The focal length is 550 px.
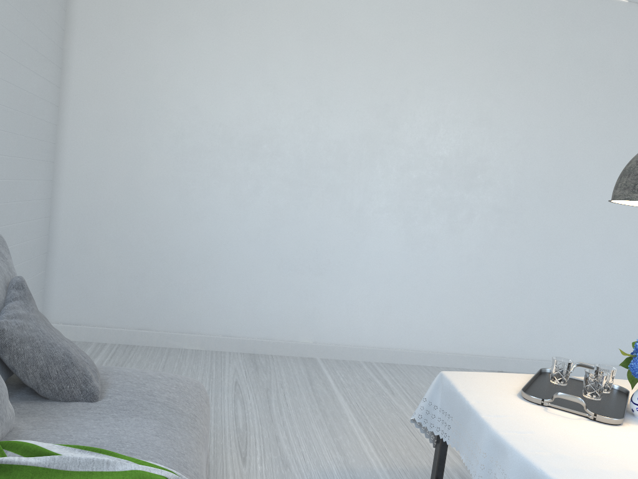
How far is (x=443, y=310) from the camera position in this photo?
5221 mm

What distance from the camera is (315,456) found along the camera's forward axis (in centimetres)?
313

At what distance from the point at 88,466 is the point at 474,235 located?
166 inches

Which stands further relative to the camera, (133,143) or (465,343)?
(465,343)

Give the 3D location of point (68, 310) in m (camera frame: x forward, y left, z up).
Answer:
(4.62, 2.10, -0.51)

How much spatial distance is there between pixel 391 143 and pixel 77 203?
272 cm

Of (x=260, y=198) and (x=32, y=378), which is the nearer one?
(x=32, y=378)

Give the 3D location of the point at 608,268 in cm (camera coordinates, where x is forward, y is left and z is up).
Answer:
(549, -287, -19)

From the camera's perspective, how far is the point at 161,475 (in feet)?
5.56

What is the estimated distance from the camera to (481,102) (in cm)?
505

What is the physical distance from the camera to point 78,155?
450 cm

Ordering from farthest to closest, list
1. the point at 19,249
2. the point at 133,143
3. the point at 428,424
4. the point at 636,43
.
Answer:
the point at 636,43, the point at 133,143, the point at 19,249, the point at 428,424

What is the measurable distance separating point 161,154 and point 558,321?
4.06m

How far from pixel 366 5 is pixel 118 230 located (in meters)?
2.85

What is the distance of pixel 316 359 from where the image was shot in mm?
4984

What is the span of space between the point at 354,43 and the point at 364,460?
340cm

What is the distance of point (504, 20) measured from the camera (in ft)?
16.4

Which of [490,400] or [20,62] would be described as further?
[20,62]

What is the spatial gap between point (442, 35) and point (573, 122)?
1.52 m

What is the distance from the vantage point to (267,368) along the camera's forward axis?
179 inches

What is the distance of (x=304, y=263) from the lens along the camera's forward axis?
4931 millimetres

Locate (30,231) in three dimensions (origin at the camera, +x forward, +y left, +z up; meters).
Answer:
(4.07, 2.13, 0.14)

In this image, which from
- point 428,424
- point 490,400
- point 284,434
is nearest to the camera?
point 490,400
